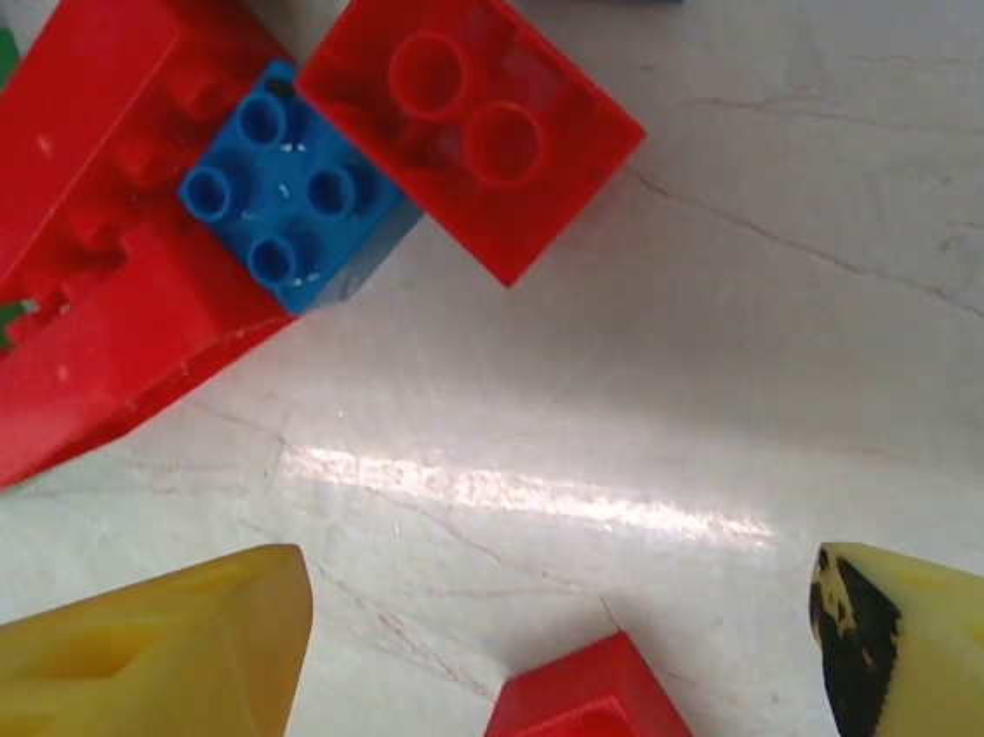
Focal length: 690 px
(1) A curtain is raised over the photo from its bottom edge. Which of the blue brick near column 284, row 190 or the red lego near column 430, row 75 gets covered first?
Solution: the blue brick
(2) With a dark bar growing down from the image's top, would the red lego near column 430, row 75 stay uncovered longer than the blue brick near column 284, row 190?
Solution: no
